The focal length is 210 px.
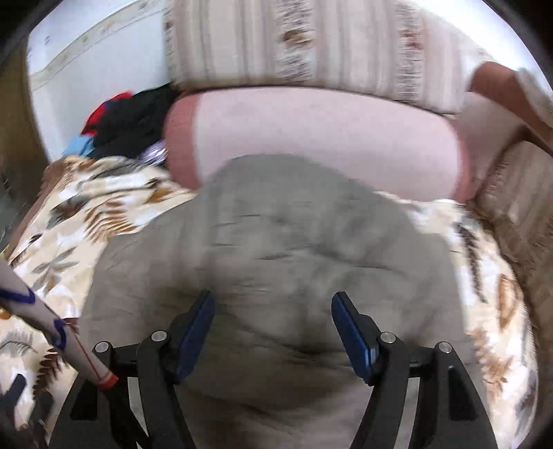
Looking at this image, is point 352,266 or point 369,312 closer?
point 369,312

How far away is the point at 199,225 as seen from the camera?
17.7cm

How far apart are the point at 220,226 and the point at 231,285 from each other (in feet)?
0.174

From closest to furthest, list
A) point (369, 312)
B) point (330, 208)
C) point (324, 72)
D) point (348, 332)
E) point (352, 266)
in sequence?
point (348, 332) → point (369, 312) → point (352, 266) → point (330, 208) → point (324, 72)

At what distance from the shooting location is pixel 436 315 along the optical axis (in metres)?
0.138

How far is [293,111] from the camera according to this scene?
35.5 centimetres

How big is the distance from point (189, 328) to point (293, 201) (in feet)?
0.438

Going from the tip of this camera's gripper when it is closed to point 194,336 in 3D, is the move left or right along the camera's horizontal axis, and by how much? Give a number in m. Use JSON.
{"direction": "left", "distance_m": 0.034}

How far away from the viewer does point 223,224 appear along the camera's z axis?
0.559ft

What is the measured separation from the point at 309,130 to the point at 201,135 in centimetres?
21.2

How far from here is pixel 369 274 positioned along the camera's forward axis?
0.501ft

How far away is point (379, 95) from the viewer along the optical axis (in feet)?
1.167

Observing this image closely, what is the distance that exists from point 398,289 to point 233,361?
0.136 m

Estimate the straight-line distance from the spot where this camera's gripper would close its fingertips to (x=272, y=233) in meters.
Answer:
0.057

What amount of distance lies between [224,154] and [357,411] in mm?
433

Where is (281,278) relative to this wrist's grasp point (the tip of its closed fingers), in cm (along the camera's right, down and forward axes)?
(0.5, -0.9, 1.5)

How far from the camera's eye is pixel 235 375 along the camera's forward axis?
0.117m

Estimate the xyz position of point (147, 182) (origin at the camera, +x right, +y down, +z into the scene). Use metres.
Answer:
(-0.278, -0.124, 0.397)

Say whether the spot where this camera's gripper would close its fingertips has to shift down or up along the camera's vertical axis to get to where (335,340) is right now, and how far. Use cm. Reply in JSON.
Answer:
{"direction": "down", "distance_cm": 3.1}

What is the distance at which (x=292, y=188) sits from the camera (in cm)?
17.9

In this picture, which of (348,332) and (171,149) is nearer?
(348,332)

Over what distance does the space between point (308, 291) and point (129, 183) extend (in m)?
0.448

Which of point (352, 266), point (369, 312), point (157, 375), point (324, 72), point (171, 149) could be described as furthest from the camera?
point (171, 149)

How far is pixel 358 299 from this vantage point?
13.9 cm

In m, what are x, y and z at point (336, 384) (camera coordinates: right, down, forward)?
(0.041, 0.093, 0.108)

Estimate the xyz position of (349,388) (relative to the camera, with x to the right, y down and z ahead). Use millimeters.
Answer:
(50, 97, 105)

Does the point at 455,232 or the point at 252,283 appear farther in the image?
the point at 455,232
